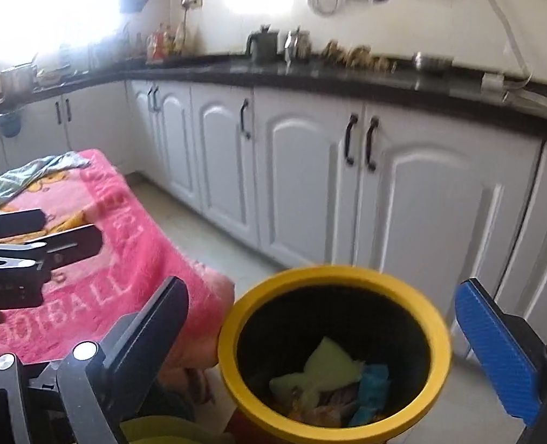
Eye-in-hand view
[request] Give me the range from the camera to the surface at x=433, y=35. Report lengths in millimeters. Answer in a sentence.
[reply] It's 943 millimeters away.
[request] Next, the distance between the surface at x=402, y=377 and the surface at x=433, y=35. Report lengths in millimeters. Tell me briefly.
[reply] Roughly 1103 millimeters.
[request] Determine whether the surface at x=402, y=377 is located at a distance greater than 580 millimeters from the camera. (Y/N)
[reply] N
